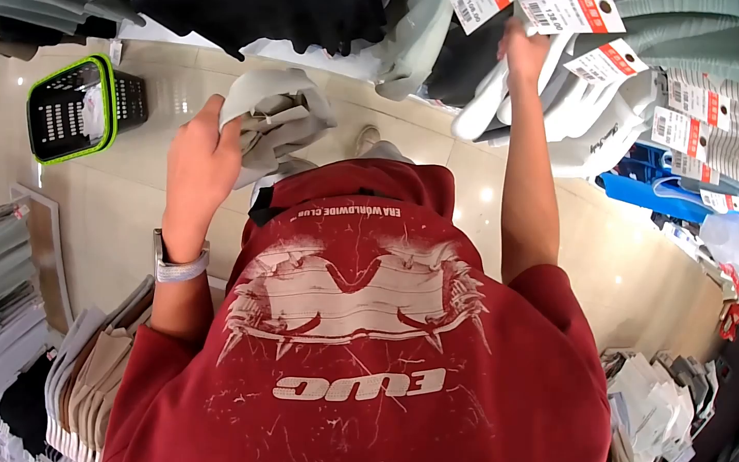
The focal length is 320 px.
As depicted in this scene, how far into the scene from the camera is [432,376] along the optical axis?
7.86 inches

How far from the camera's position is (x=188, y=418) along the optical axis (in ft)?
0.530

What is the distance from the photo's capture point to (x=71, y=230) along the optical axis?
133.1 centimetres

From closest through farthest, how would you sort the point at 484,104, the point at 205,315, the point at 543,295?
the point at 543,295 → the point at 205,315 → the point at 484,104

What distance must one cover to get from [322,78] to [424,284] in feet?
3.707

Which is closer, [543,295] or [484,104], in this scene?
[543,295]

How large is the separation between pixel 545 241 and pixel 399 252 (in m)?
0.206

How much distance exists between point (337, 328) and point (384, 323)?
36 millimetres

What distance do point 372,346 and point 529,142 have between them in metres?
0.315

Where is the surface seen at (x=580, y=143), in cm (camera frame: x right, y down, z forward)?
(52.7, -20.0, 62.8)

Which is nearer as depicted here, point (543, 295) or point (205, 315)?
point (543, 295)

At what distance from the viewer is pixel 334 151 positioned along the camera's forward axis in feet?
4.427

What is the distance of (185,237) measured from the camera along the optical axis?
0.250m

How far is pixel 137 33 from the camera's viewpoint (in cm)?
95.3

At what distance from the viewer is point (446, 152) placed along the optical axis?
4.660 feet

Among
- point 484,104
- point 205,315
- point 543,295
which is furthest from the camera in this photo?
point 484,104

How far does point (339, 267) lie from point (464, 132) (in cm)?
31.9

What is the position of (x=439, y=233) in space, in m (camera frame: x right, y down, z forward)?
(0.075, 0.003, 0.332)

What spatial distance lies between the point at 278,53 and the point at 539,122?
1020mm

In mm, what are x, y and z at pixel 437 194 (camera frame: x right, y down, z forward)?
(102, -53, 461)

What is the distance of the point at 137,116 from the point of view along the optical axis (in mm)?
1056

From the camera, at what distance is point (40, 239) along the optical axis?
50.63 inches
